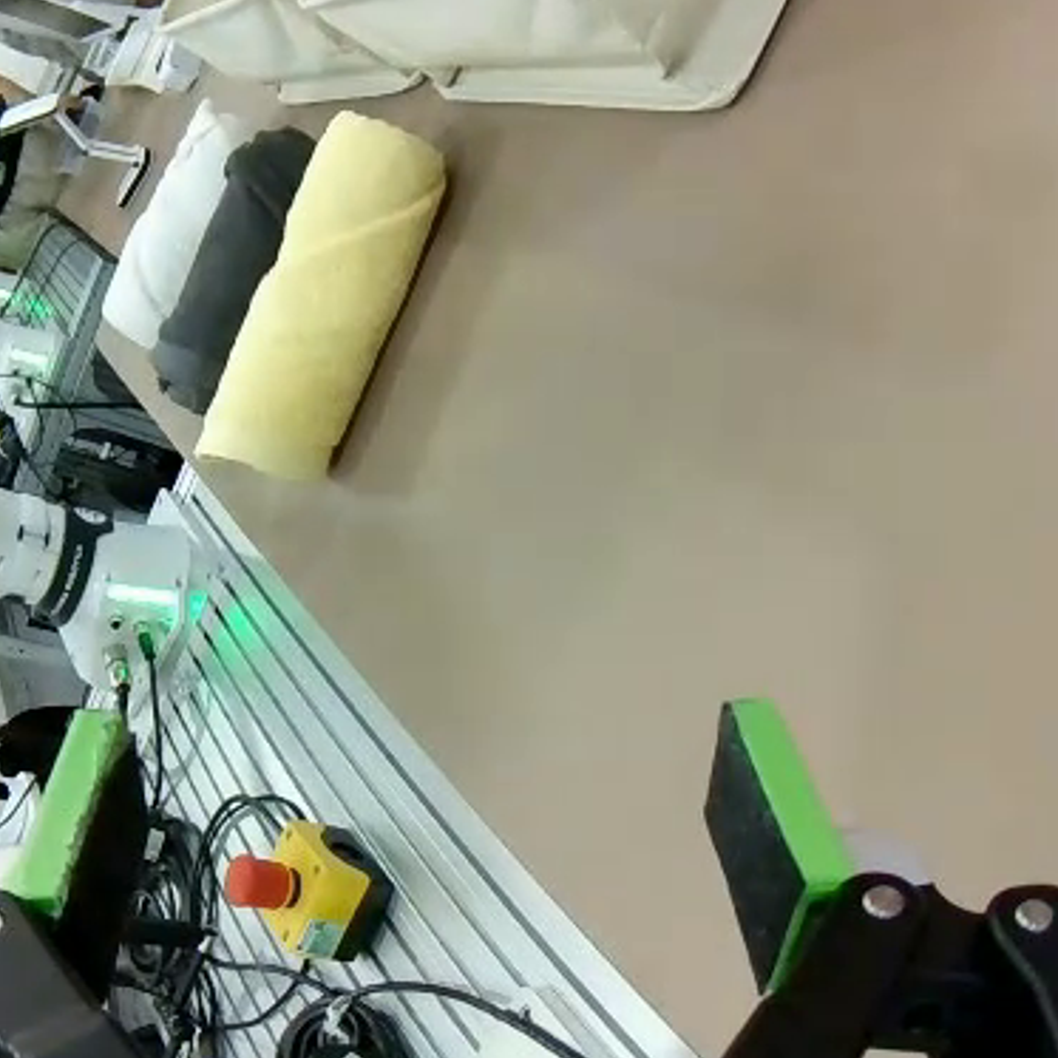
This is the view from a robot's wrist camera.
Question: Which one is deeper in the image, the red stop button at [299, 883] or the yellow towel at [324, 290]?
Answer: The red stop button

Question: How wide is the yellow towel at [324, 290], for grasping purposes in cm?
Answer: Approximately 8.0 cm

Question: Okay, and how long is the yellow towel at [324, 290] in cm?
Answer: Approximately 20.9 cm

